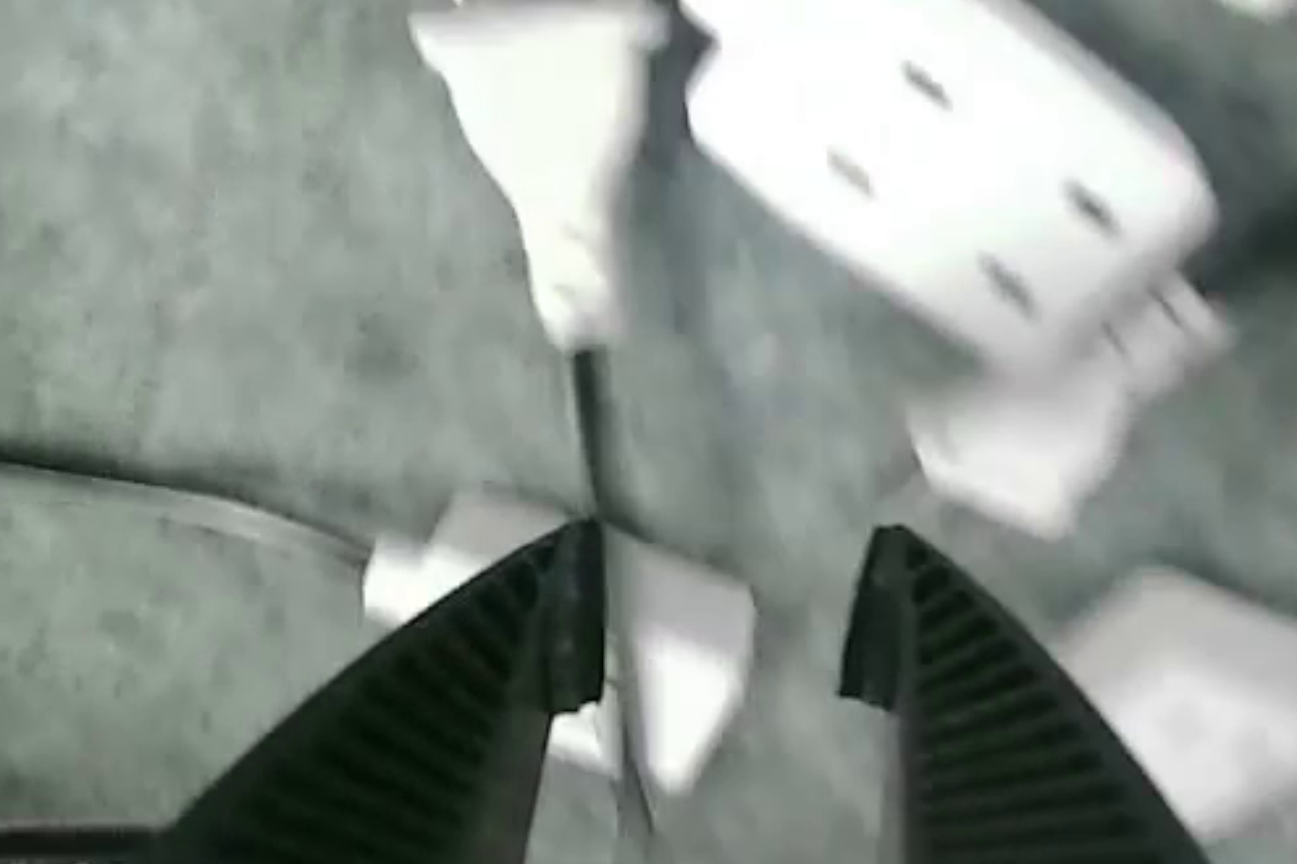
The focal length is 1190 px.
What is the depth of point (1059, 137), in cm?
12.7
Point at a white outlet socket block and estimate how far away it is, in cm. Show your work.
Position in the image: (899, 106)
Endpoints: (827, 250), (1023, 0)
Apparent size = sqrt((1023 - 827)**2 + (250 - 0)**2) = 318 px
Real size ~ 3.3 cm
Distance = focal length * real size / apparent size = 1190 * 3.3 / 318 = 12.3 cm
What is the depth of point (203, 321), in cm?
16.8
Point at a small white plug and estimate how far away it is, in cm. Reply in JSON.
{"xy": [694, 613], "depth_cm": 18.5}
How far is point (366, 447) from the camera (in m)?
0.178
